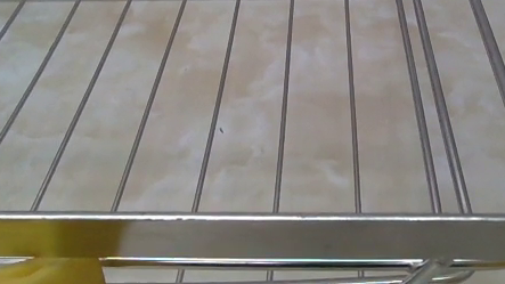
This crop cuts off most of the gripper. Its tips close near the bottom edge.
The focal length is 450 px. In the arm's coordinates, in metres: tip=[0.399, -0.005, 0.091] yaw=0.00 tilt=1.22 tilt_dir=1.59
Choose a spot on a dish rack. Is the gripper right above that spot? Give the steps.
Dish rack: pixel (405, 256)
Where the gripper would land: (323, 271)
Gap right in the image ~ 0.017 m
Gap up in the image ~ 0.001 m
Image right, in the arm's axes = (cos(yaw), sin(yaw)) = (cos(0.00), sin(0.00)) = (1.000, 0.000)
Image up, in the arm's axes = (-sin(yaw), cos(yaw)) = (0.000, 1.000)
Move = gap right * image right + gap up * image up = 0.017 * (1.000, 0.000) + 0.001 * (0.000, 1.000) = (0.017, 0.001) m
Target = tip + move = (0.399, -0.005) + (0.017, 0.001) = (0.416, -0.004) m
Distance to move = sqrt(0.017**2 + 0.001**2) = 0.017 m
Lined up (within 0.02 m)? 0.017 < 0.02, so yes
